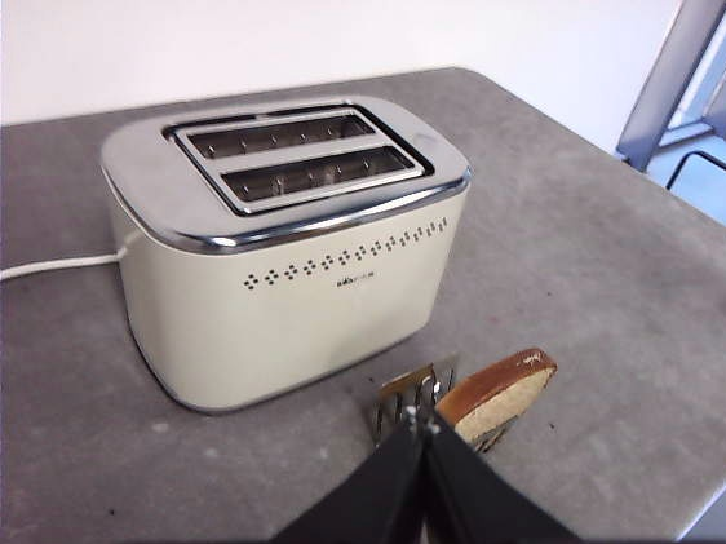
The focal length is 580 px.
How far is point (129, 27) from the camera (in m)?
0.703
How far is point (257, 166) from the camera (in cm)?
39.8
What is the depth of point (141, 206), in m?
0.345
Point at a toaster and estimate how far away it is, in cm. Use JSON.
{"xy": [286, 229], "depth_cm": 35.5}
